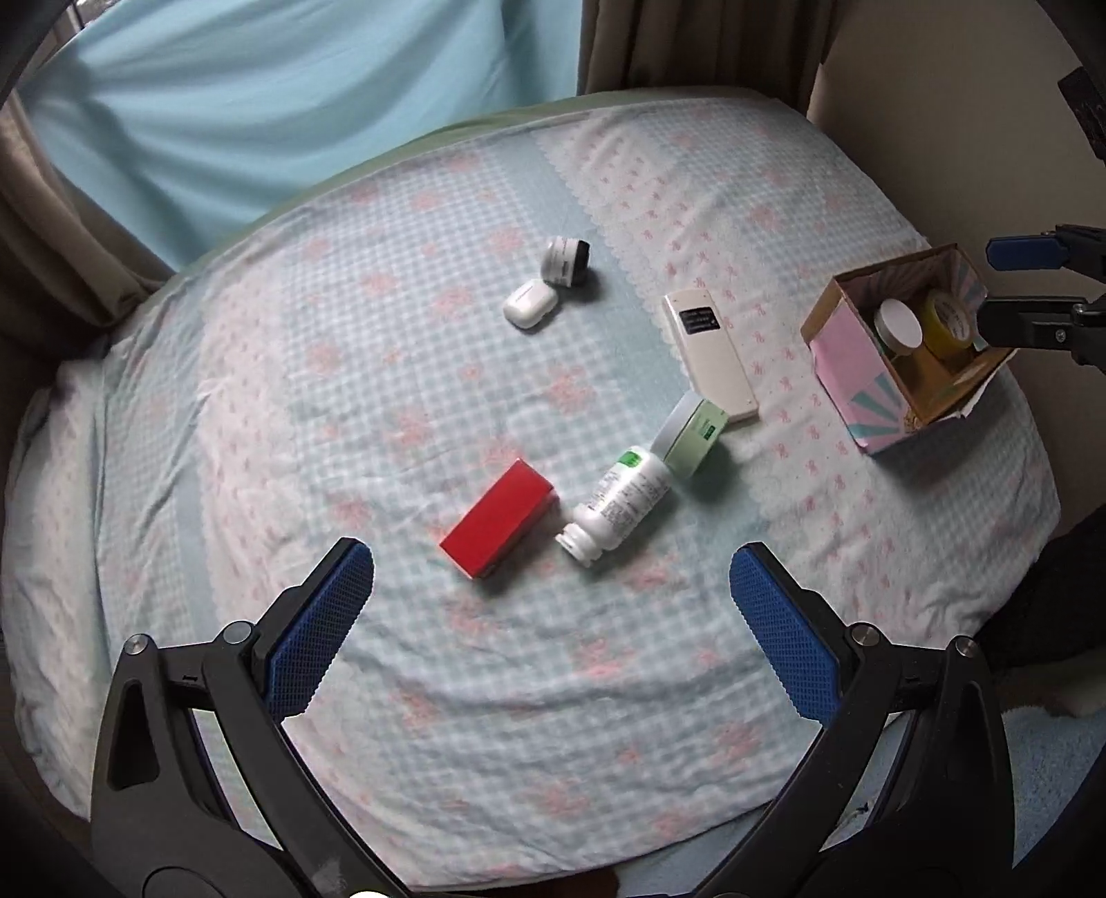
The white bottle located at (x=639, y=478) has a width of 0.05 meters.
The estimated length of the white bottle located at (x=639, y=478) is 0.11 meters.
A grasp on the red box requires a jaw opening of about 0.05 meters.
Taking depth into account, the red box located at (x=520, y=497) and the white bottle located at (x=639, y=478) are 0.10 meters apart.
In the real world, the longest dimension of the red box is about 0.10 meters.
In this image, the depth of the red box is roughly 0.35 meters.
